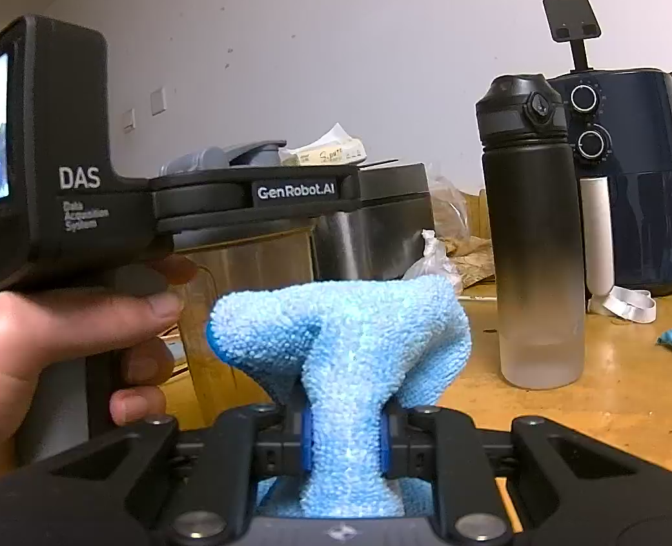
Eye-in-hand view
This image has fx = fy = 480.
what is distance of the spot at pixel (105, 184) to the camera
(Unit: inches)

5 in.

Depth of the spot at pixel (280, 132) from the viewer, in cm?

134 cm.

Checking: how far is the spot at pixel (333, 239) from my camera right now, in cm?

68 cm.

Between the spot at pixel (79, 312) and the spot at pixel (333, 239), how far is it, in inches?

22 in.

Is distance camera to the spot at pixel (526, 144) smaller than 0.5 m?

Yes.

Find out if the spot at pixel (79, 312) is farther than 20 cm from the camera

No.

